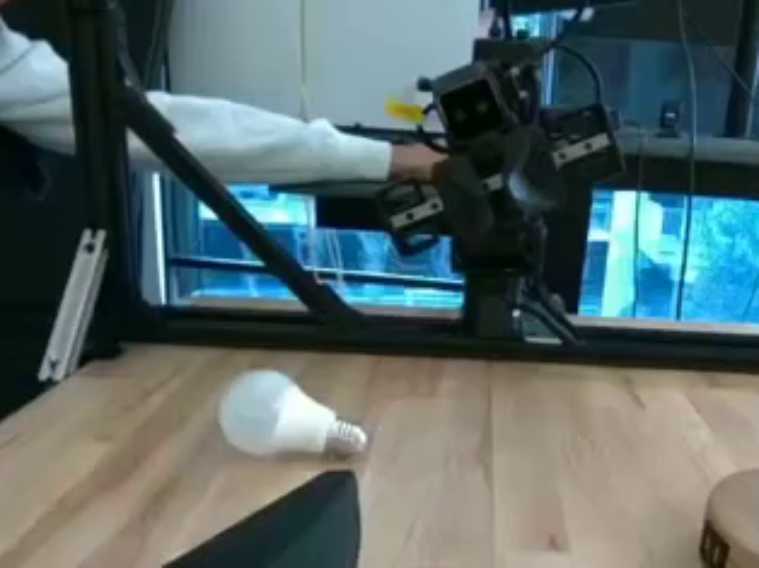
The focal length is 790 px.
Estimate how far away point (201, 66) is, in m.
2.857
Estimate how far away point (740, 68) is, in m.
1.468
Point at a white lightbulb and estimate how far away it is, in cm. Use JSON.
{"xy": [274, 421], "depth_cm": 52.1}
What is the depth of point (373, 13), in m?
2.747
